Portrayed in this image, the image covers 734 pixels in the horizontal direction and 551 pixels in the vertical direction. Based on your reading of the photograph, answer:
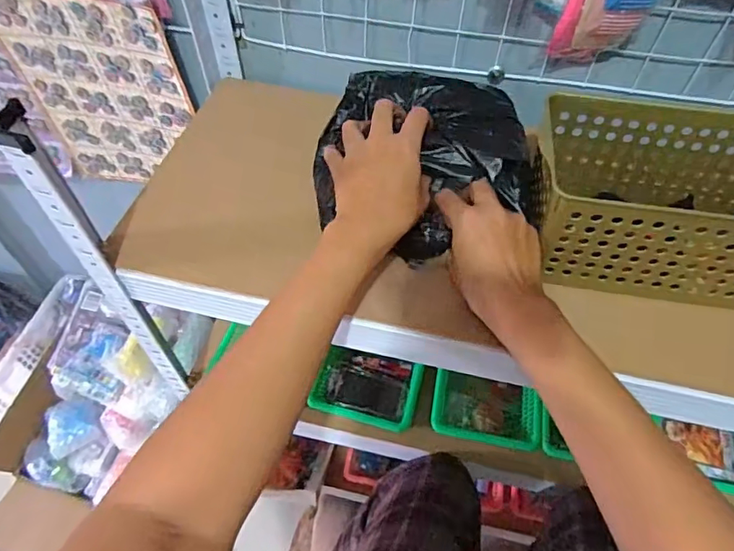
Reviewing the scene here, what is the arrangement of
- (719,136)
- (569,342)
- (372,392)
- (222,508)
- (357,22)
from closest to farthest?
1. (222,508)
2. (569,342)
3. (719,136)
4. (357,22)
5. (372,392)

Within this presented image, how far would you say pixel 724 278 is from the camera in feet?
1.38

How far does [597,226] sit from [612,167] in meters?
0.12

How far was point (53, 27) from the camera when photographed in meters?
0.64

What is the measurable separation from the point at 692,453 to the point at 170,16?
0.82 metres

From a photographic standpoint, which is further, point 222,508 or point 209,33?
point 209,33

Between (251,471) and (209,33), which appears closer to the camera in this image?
(251,471)

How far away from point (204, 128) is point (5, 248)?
73.2cm

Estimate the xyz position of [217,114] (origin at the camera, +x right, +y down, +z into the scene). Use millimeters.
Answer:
(-176, -194, 615)

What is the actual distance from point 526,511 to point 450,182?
2.207 feet

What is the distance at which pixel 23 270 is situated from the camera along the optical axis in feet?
3.70

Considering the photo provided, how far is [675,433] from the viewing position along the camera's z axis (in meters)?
0.66

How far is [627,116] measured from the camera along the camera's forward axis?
444mm

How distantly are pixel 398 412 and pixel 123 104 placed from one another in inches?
21.99

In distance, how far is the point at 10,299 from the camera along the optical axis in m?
1.20

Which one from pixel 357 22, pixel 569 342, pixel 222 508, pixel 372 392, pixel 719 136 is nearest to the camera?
pixel 222 508

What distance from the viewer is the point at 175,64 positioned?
630 millimetres

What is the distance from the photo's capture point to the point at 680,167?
471 mm

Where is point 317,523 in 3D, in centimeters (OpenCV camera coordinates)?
(-8.9, 45.7, 103.1)

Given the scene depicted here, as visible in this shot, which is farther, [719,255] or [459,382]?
[459,382]

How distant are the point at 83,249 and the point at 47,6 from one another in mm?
363

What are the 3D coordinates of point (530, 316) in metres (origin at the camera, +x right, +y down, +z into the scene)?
(0.122, 0.028, 0.386)

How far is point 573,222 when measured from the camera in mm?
394
